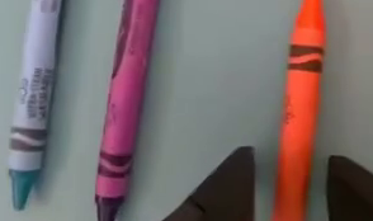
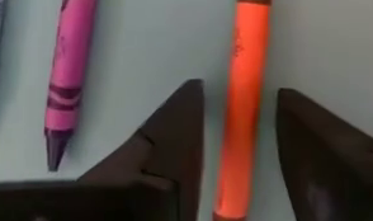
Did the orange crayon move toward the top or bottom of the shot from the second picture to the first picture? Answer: Bottom
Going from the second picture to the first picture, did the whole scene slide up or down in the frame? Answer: Down
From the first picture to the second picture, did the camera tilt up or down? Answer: Down
